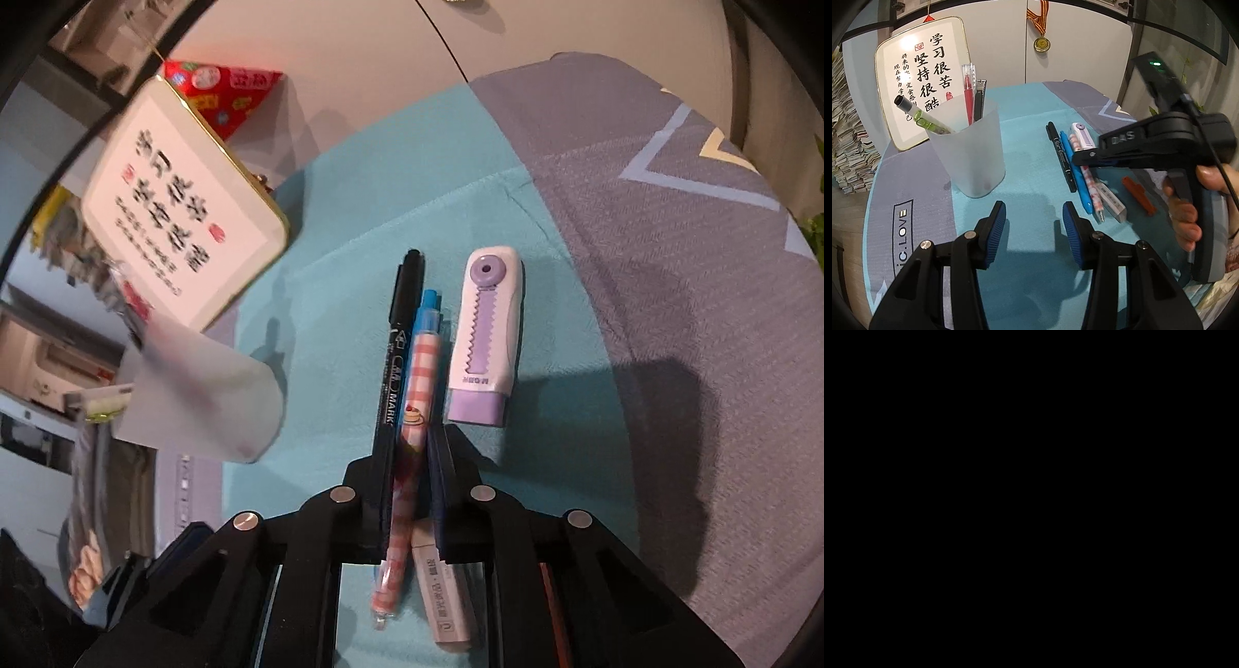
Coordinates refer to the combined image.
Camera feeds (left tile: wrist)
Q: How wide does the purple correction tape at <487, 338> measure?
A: 2.6cm
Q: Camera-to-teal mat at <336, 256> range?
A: 21.2cm
